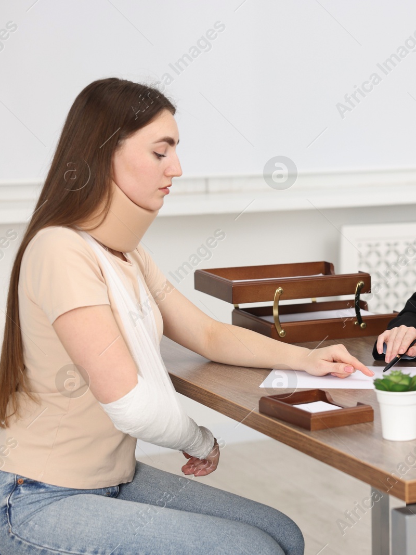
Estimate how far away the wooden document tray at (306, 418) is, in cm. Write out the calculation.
Endpoints: (259, 401), (373, 419)
Real size ≈ 19.1 cm
Apparent size = √((373 - 259)² + (419 - 401)²) = 115 px
Focal length ≈ 1660 px
Distance from the camera = focal length · real size / apparent size = 1660 · 19.1 / 115 = 275.7 cm
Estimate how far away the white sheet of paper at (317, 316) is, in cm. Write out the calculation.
Endpoints: (264, 319), (368, 311)
Real size ≈ 22.1 cm
Apparent size = √((368 - 264)² + (319 - 311)²) = 104 px
Distance from the camera = focal length · real size / apparent size = 1660 · 22.1 / 104 = 352.8 cm
